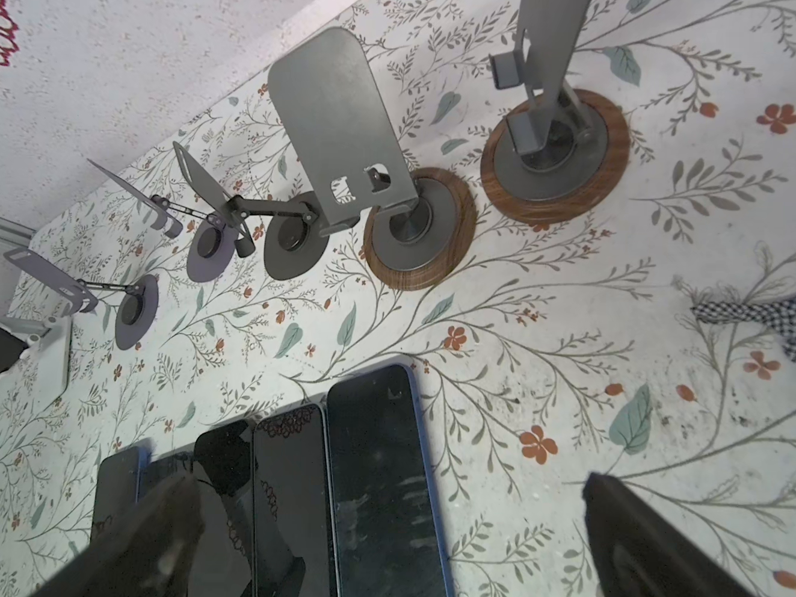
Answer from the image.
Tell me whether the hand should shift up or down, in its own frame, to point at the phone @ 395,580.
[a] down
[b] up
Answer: [a] down
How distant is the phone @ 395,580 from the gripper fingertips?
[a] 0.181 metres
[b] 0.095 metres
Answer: [a] 0.181 metres
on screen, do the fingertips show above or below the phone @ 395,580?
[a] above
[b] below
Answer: [a] above
